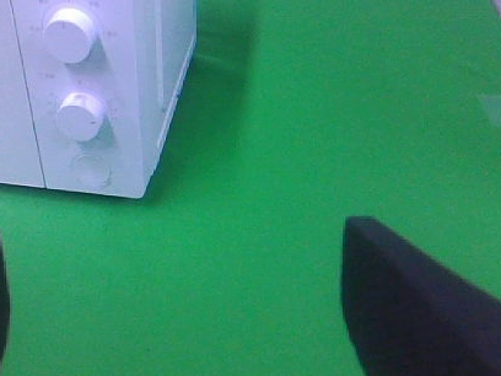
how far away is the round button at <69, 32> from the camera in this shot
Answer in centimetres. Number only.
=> 43
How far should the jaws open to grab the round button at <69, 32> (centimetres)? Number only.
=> 3
